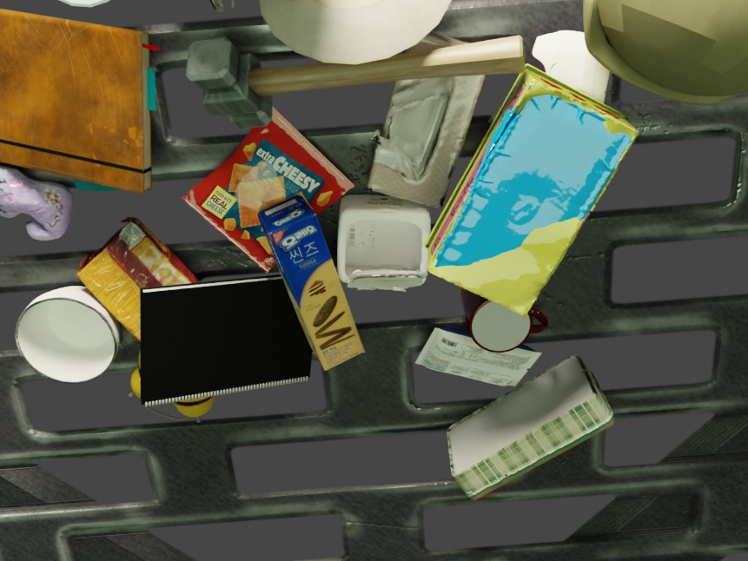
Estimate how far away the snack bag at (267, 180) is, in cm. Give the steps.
Endpoints: (224, 235), (315, 146)
True size: about 14.4 cm
Apparent size = sqrt((315 - 224)^2 + (235 - 146)^2) = 127 px
Focal length: about 800 px
Depth = focal length * true size / apparent size = 800 * 14.4 / 127 = 90.7 cm
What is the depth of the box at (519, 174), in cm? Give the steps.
Endpoints: (583, 93), (470, 292)
True size: about 23.0 cm
Apparent size = sqrt((583 - 470)^2 + (292 - 93)^2) = 229 px
Depth = focal length * true size / apparent size = 800 * 23.0 / 229 = 80.3 cm
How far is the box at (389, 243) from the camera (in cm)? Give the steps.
Endpoints: (382, 196), (382, 290)
True size: about 10.5 cm
Apparent size = 290 - 196 = 94 px
Depth = focal length * true size / apparent size = 800 * 10.5 / 94 = 89.4 cm
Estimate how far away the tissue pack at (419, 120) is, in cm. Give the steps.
Endpoints: (456, 39), (399, 199)
True size: about 18.3 cm
Apparent size = sqrt((456 - 399)^2 + (199 - 39)^2) = 170 px
Depth = focal length * true size / apparent size = 800 * 18.3 / 170 = 86.1 cm
